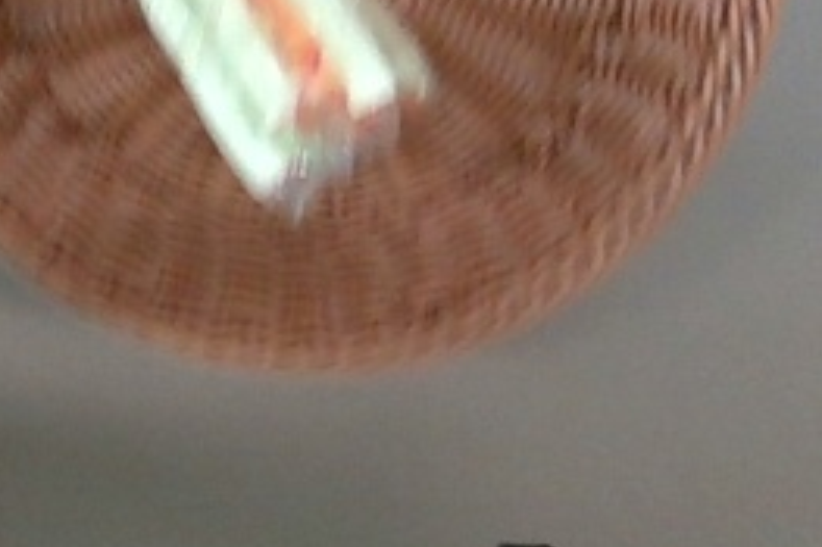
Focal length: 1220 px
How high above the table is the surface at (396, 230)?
About 1.7cm
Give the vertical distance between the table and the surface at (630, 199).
About 5.0cm
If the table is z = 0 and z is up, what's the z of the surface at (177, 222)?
About 1.7cm
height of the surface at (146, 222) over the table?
About 2.1cm
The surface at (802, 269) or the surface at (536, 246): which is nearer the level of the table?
The surface at (802, 269)
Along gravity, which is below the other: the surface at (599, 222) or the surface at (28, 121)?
The surface at (28, 121)
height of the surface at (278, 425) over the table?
About 0.0cm
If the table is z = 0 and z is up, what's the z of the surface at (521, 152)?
About 1.6cm
